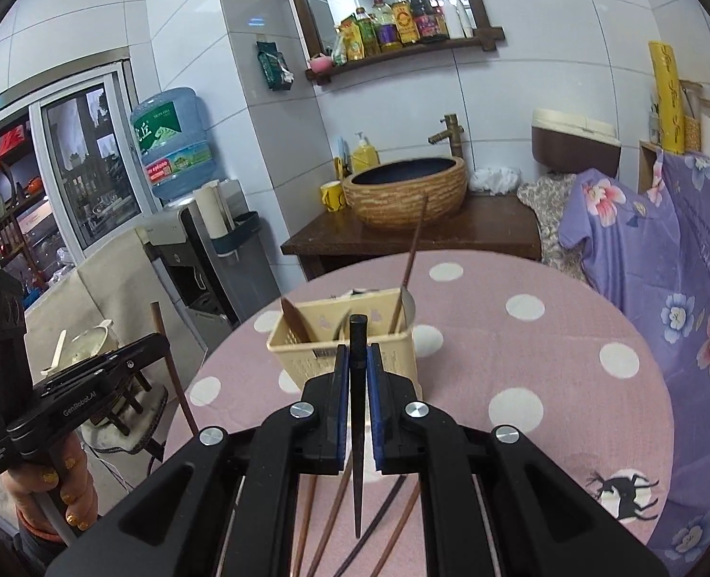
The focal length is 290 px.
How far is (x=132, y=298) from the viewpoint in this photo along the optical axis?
35.30 inches

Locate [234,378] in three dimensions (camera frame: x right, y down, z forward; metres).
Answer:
(-0.213, 0.160, 0.472)

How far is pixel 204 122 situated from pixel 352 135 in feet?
1.96

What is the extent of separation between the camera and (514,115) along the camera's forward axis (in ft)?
2.53

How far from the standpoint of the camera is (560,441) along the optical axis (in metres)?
0.24

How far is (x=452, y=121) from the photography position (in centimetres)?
81.6

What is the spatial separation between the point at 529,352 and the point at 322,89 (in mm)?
1183

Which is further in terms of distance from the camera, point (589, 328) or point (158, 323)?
point (589, 328)

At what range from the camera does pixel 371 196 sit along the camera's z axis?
74.9cm

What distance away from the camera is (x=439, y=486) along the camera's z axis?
0.05m

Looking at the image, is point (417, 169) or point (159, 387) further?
point (417, 169)

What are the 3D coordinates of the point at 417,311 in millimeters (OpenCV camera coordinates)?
(109, 40, 505)

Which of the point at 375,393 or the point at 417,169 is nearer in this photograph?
the point at 375,393

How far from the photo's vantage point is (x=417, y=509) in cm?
23.3

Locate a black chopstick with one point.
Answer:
[357, 400]

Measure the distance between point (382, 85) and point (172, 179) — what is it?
2.706ft

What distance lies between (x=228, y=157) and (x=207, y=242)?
32.6 centimetres

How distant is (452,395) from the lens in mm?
344
